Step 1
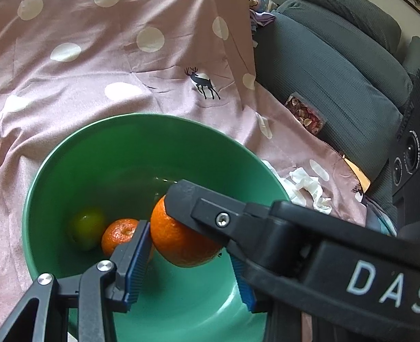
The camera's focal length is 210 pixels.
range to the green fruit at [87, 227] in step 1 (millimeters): 137
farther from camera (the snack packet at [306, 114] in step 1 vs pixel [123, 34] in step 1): snack packet at [306, 114] in step 1
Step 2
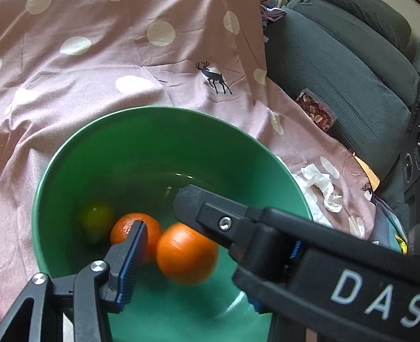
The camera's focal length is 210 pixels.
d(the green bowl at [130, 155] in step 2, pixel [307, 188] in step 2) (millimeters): 282
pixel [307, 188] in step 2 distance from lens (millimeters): 329
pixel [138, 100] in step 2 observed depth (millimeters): 281
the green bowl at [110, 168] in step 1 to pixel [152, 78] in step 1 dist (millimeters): 283
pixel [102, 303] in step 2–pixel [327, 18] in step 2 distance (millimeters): 957
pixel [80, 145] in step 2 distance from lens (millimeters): 131
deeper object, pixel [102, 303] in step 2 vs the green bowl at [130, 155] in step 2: green bowl at [130, 155] in step 2
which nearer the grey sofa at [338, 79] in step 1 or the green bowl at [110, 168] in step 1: green bowl
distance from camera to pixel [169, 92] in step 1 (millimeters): 380
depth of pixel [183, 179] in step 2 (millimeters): 217
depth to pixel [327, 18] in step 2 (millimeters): 558
